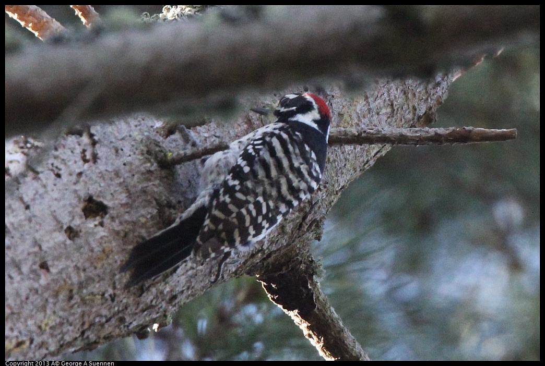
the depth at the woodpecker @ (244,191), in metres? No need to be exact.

0.46 metres

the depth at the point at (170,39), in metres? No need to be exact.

0.26 metres

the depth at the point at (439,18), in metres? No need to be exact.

0.26 metres

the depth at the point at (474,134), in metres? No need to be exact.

0.41 metres

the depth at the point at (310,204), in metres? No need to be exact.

0.49 metres

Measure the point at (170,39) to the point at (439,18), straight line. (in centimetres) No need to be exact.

8 centimetres

